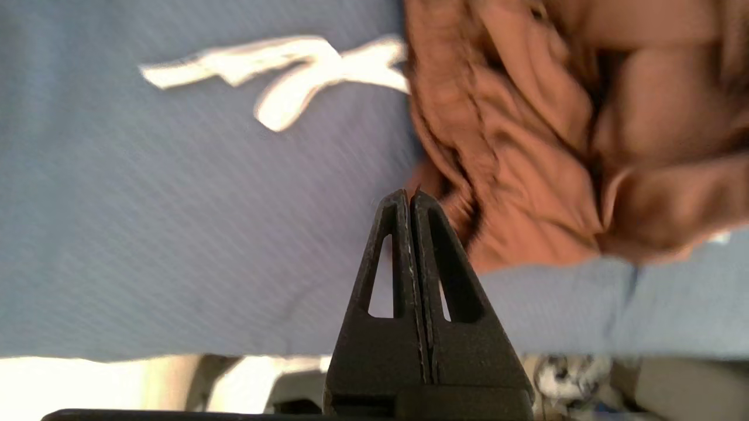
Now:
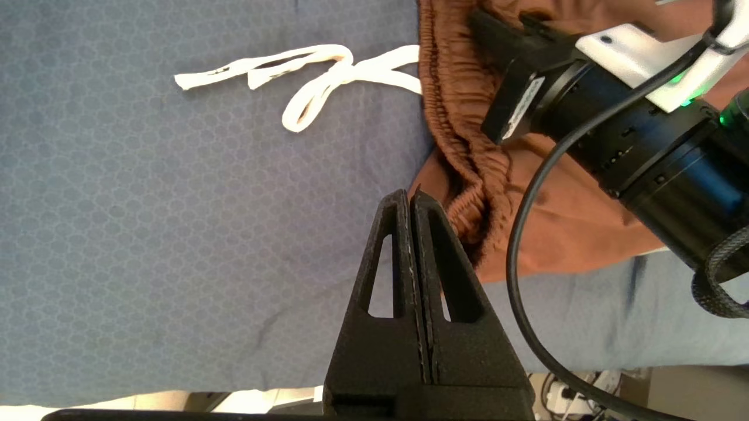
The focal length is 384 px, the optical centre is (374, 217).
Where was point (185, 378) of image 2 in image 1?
[219, 343]
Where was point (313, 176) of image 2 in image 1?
[346, 165]
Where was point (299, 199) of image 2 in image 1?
[332, 185]
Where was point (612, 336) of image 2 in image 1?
[611, 324]
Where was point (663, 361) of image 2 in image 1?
[656, 350]
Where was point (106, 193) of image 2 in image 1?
[161, 174]
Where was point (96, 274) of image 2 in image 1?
[149, 247]
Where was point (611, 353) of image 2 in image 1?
[609, 340]
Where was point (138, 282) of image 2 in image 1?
[185, 255]
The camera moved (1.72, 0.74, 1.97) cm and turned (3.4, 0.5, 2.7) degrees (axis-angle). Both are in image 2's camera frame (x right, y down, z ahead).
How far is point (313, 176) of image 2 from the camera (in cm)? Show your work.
In image 1: (346, 165)
Lens distortion: small
Corrected for the turn = (346, 165) rotated by (-3.4, -0.5, -2.7) degrees = (341, 189)
Disparity in x = 341 − 313 = 28 px
Pixels from centre = 341 − 374 = -33 px
Depth = (focal length × move right − pixels from centre × move ahead) ÷ disparity = (384 × 1.72 − (-33) × 1.97) ÷ 28 = (660.48 − (-65.01)) ÷ 28 = 725.49 ÷ 28 = 25.9 cm
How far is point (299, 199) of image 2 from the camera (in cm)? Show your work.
In image 1: (332, 185)
Lens distortion: small
Corrected for the turn = (332, 185) rotated by (-3.4, -0.5, -2.7) degrees = (328, 210)
Disparity in x = 328 − 299 = 29 px
Pixels from centre = 328 − 374 = -46 px
Depth = (focal length × move right − pixels from centre × move ahead) ÷ disparity = (384 × 1.72 − (-46) × 1.97) ÷ 29 = (660.48 − (-90.62)) ÷ 29 = 751.1 ÷ 29 = 25.9 cm
